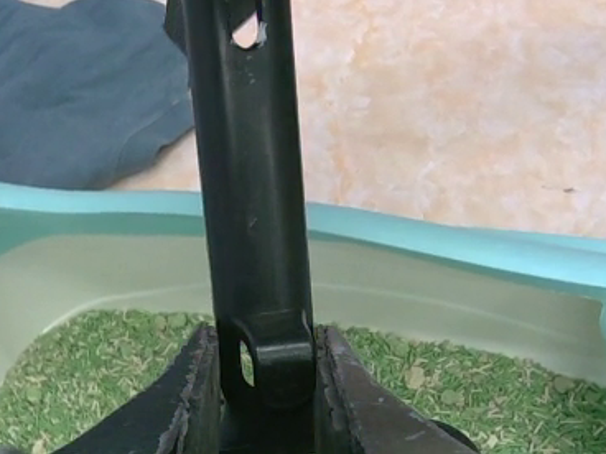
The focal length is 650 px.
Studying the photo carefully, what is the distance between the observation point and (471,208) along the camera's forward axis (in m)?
0.454

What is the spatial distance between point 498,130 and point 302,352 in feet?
1.307

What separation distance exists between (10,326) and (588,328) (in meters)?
0.352

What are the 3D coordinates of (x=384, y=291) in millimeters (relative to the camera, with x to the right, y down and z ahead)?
(47, 38, 373)

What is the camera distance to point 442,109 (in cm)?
51.0

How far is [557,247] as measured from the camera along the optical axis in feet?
0.965

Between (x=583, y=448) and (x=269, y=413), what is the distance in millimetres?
275

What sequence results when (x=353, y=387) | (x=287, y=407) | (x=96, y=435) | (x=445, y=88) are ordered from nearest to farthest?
(x=96, y=435)
(x=353, y=387)
(x=287, y=407)
(x=445, y=88)

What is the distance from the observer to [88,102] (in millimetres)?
551

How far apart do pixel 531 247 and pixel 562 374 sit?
11.8 cm

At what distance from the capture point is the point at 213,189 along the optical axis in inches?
5.27

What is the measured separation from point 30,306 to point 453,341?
273mm

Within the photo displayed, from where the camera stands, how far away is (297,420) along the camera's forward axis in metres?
0.137

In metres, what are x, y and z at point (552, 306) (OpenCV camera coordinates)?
(0.132, 0.043, 0.345)

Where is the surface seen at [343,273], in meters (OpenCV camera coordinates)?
(0.023, 0.027, 0.367)

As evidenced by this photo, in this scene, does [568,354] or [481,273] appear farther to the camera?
[568,354]

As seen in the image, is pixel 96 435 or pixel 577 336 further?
pixel 577 336

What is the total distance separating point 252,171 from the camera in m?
0.132

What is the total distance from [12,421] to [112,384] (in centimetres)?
6.9

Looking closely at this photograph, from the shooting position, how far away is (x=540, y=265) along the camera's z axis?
0.285 metres

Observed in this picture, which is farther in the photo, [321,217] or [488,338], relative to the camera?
[488,338]

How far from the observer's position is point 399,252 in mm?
287

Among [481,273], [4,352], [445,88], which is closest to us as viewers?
[481,273]
